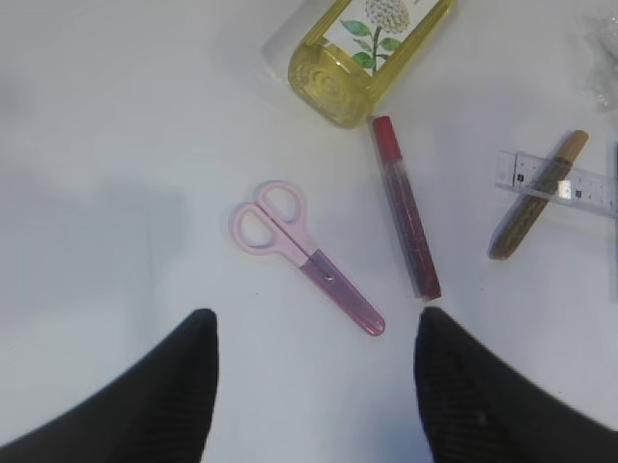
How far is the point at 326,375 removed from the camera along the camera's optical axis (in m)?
0.300

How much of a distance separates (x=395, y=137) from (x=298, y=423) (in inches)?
7.78

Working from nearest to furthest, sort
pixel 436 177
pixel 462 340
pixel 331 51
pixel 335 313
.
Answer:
1. pixel 462 340
2. pixel 331 51
3. pixel 335 313
4. pixel 436 177

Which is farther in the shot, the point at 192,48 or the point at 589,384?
the point at 589,384

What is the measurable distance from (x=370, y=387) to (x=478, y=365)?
0.759 ft

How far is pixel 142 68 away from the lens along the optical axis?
0.303 m

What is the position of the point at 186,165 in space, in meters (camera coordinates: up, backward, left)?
(0.032, -0.300, 0.077)

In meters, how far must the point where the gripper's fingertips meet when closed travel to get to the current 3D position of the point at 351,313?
0.193

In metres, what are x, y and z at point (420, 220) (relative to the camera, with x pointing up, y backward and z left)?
(-0.003, -0.327, -0.076)

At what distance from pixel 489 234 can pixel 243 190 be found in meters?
0.180

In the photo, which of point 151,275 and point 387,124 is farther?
point 387,124

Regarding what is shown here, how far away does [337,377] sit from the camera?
0.301 metres

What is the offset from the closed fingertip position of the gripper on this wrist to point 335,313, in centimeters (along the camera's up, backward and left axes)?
(-3.1, -18.7, -1.5)

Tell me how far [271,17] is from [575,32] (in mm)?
258

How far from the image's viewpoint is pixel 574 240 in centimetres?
36.5

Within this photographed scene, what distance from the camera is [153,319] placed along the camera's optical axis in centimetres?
28.0

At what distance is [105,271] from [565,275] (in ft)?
1.048

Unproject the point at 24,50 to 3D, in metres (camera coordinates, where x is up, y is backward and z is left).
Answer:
(0.100, -0.288, 0.171)

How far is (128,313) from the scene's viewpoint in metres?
0.278

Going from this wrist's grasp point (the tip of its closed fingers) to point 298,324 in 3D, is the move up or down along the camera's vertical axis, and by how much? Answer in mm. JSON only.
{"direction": "down", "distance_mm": 37}

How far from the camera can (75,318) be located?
27.0 centimetres

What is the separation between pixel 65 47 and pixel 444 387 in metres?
0.298

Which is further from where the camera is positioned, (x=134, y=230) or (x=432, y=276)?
(x=432, y=276)

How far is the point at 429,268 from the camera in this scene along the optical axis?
0.319m

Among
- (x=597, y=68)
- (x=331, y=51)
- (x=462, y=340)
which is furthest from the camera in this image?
(x=597, y=68)

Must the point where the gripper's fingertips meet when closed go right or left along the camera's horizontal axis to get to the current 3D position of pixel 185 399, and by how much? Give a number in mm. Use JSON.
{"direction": "left", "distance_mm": 26}

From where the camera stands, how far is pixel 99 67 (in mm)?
297
